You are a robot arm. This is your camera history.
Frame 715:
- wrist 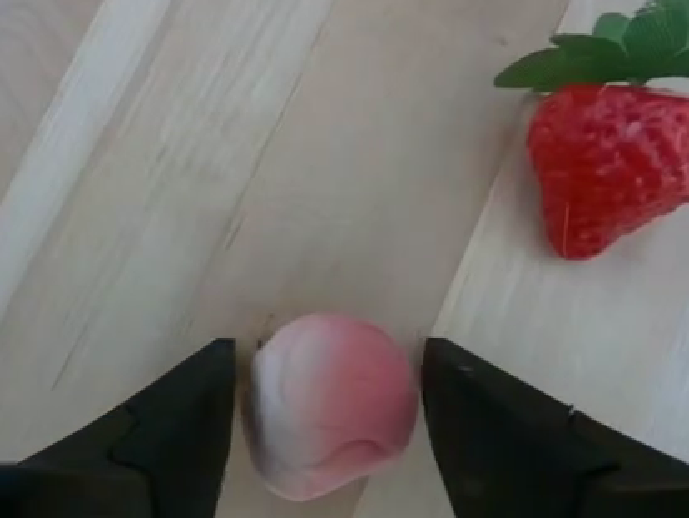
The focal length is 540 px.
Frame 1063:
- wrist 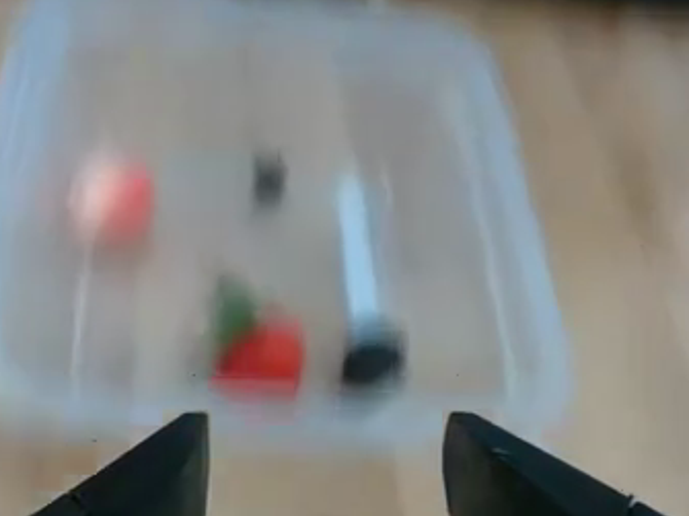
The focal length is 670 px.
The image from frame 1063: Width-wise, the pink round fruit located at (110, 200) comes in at 0.03m.
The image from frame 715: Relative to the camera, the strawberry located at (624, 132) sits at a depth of 0.10m.
